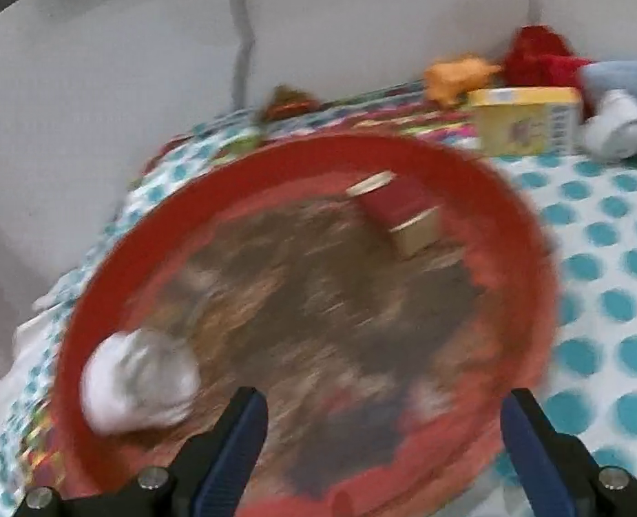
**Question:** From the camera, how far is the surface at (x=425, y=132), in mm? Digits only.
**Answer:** 387

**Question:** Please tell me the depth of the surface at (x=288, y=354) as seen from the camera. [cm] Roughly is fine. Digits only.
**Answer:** 25

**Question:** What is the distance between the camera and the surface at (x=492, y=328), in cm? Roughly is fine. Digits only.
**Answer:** 21

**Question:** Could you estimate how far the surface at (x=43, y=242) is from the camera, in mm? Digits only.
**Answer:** 701

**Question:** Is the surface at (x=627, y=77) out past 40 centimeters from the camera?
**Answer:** No.

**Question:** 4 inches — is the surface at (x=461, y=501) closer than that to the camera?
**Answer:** No.

